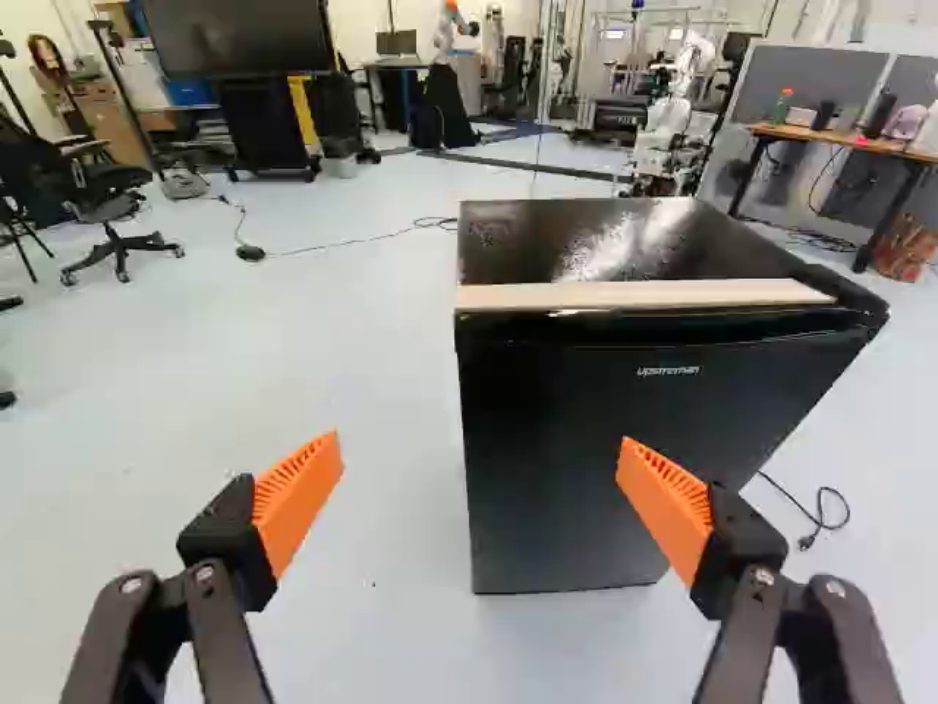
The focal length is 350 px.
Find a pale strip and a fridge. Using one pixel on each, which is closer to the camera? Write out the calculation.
Pale strip: at (647, 295), depth ≈ 39.4 cm
Fridge: at (588, 440), depth ≈ 45.6 cm
Compare the depths: 39.4 < 45.6
Closer: pale strip
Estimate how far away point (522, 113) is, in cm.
655.2
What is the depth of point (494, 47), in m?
5.811
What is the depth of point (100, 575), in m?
0.793
